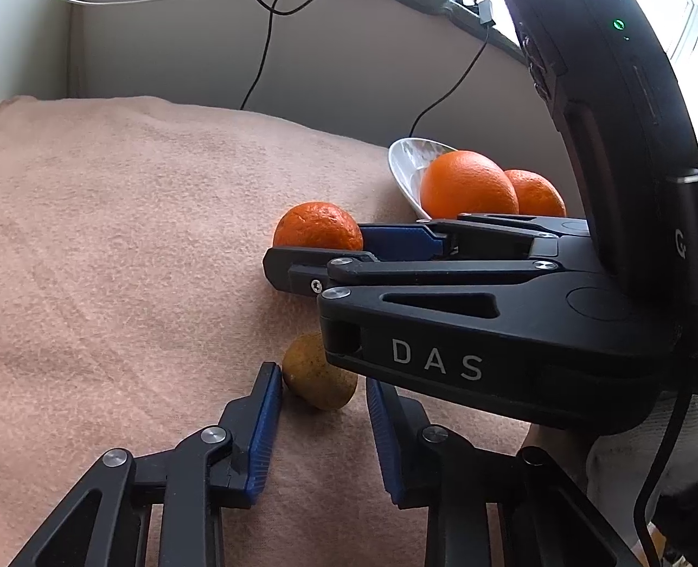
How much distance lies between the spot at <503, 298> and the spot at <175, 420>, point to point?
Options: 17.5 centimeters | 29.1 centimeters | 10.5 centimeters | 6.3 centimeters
10.5 centimeters
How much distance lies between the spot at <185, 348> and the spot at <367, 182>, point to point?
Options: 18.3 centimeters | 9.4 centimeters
18.3 centimeters
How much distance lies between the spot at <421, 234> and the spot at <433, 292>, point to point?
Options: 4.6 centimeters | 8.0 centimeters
8.0 centimeters
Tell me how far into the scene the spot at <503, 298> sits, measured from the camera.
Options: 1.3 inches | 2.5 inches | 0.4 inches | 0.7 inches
2.5 inches
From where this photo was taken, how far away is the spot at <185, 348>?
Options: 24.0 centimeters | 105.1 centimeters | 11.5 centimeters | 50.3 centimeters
11.5 centimeters
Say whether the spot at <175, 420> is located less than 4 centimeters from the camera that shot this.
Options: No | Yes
No
